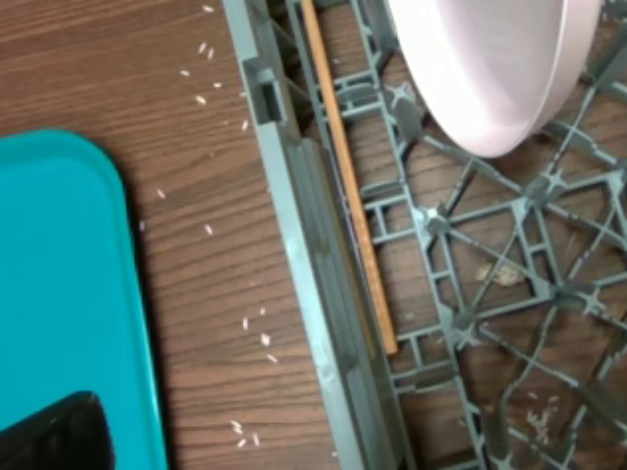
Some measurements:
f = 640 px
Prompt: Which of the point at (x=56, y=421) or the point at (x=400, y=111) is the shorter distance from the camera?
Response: the point at (x=56, y=421)

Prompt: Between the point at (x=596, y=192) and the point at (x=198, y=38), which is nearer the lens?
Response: the point at (x=596, y=192)

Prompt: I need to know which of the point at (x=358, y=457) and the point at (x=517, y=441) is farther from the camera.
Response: the point at (x=517, y=441)

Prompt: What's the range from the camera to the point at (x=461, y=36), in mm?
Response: 280 mm

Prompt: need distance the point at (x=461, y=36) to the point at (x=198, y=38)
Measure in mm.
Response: 174 mm

